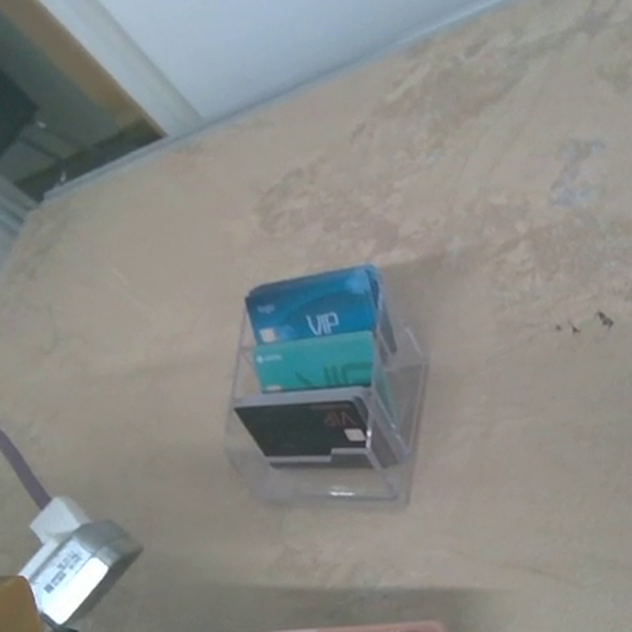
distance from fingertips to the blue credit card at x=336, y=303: 11.2 in.
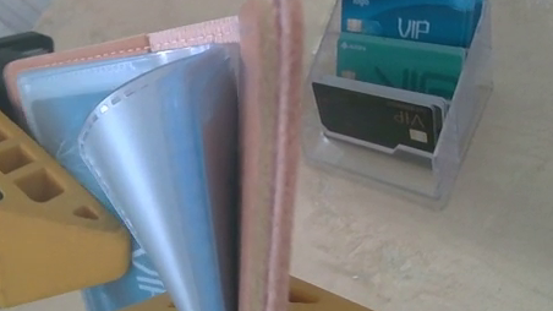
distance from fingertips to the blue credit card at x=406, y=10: 10.5 in.
